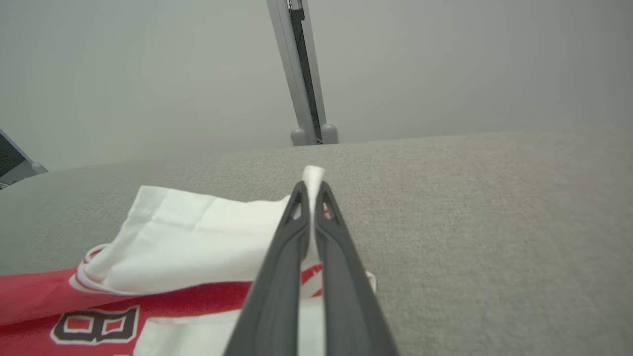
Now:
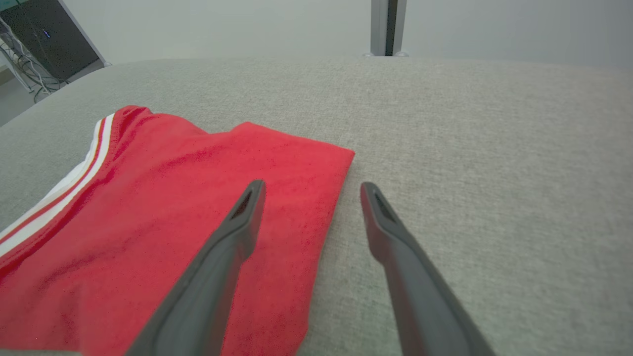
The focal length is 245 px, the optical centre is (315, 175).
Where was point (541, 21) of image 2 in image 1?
[441, 82]
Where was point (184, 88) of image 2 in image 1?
[77, 219]
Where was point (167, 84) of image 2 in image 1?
[63, 212]
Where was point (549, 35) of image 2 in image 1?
[452, 92]
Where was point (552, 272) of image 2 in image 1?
out of view
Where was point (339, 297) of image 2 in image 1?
out of view
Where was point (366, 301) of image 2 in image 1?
out of view
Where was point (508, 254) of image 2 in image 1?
out of view
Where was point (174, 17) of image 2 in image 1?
[100, 116]
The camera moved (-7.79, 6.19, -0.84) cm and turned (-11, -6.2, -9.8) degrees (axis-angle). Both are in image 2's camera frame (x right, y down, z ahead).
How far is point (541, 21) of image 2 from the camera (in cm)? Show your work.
Same point in image 1: (441, 82)
Lens distortion: too large to triangulate
Estimated depth ≈ 43.3 cm
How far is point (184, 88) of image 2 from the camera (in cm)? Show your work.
Same point in image 1: (77, 219)
Lens distortion: too large to triangulate
Estimated depth ≈ 30.9 cm
